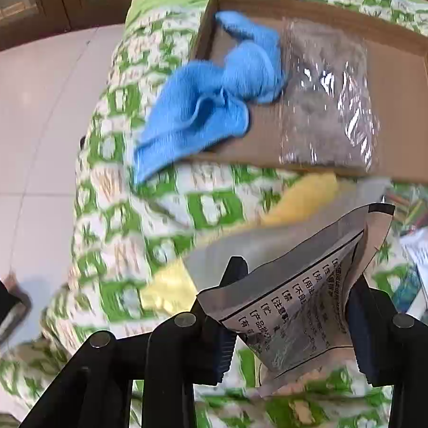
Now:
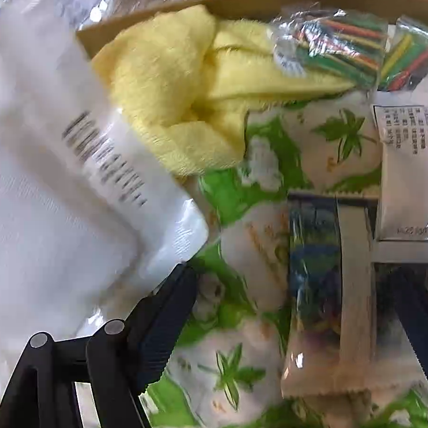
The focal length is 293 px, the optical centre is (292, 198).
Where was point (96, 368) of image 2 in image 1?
on the gripper
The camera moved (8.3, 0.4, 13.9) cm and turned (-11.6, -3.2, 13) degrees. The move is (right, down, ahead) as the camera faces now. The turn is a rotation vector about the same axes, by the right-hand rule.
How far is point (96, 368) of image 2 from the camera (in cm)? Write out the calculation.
Same point in image 1: it moves with the camera, so can't triangulate
Depth ≈ 5.0 cm
